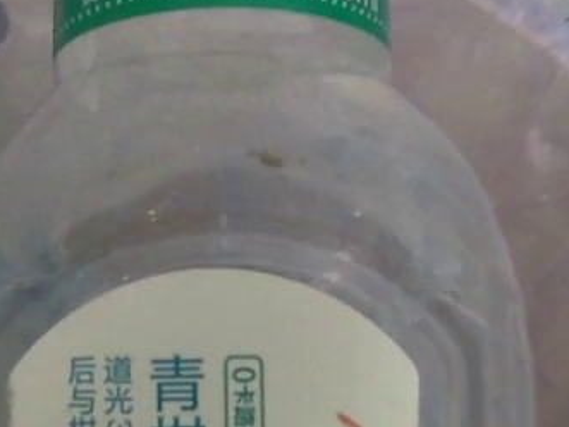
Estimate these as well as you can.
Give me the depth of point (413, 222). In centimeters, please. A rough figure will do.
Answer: 7 centimeters.
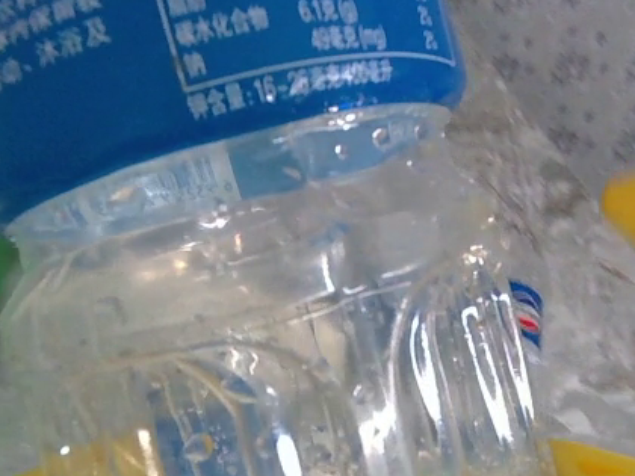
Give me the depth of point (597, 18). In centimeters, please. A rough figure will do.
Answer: 63 centimeters.
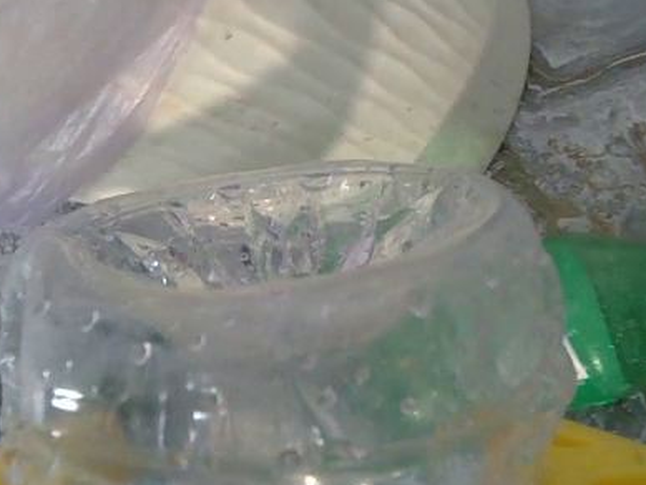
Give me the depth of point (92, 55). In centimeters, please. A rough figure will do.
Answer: 19 centimeters.
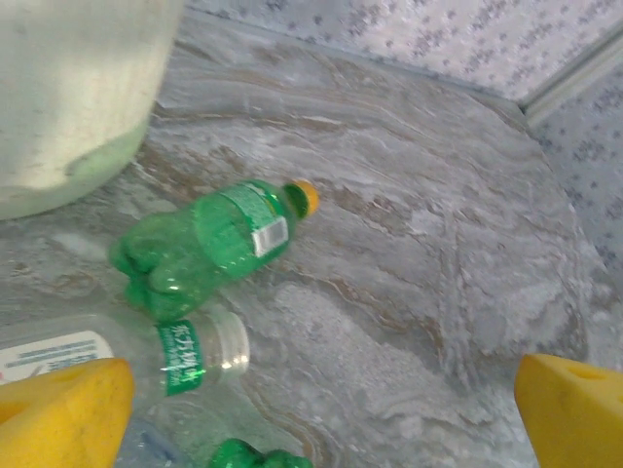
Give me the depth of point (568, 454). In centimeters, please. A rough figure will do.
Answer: 7 centimeters.
